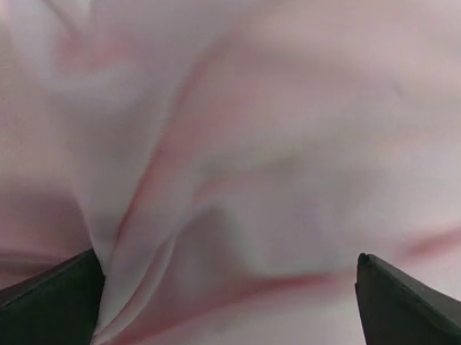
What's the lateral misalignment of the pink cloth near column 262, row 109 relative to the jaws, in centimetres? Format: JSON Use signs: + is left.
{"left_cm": -1}
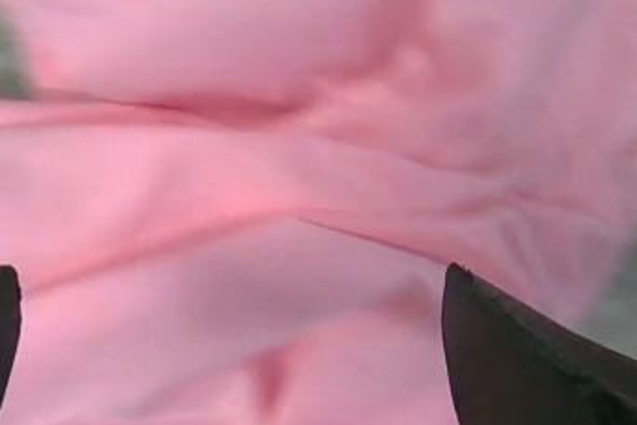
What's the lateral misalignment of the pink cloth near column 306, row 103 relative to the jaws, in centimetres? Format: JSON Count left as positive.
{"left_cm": -2}
